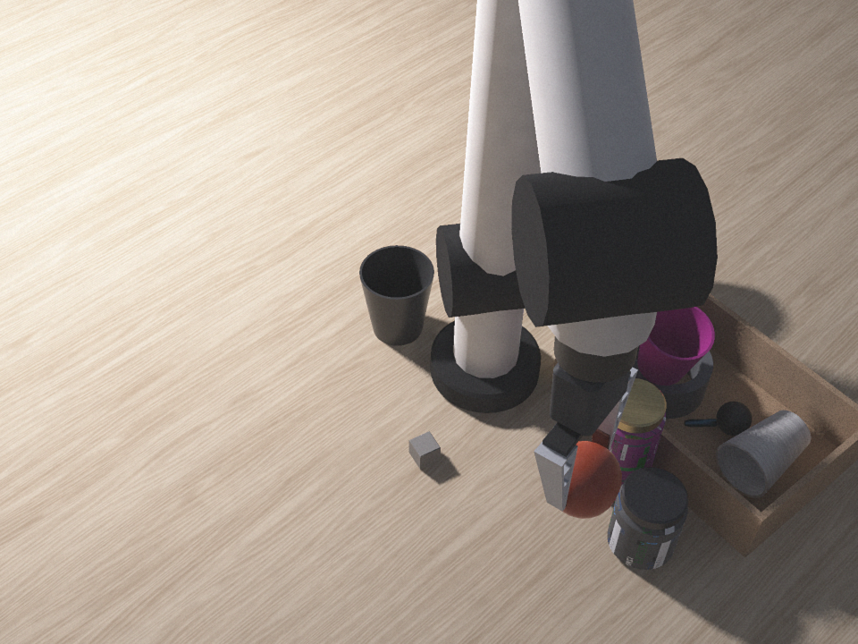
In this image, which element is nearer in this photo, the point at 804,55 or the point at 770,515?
the point at 770,515

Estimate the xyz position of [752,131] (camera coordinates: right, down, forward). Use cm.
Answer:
(49.0, -28.8, 162.2)

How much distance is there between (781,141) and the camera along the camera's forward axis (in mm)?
1606

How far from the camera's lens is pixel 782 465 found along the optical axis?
1.163 meters

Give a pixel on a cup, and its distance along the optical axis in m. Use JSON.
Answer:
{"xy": [397, 281], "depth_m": 1.343}

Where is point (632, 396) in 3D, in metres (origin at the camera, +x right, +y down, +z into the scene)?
(0.209, 0.077, 1.103)

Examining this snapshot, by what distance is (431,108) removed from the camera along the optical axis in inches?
64.90

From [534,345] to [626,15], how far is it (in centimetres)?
62.8

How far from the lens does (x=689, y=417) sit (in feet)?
4.148

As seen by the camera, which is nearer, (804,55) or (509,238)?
(509,238)

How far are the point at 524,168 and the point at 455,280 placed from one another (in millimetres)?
166

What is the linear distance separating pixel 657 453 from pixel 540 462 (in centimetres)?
39.7

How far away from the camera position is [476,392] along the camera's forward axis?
1245 millimetres

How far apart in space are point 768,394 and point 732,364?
0.057 m

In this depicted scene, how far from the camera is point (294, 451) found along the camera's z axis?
123.0cm

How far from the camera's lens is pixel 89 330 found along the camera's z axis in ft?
4.415

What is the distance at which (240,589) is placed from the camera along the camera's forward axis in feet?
3.659

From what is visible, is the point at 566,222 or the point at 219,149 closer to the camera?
the point at 566,222
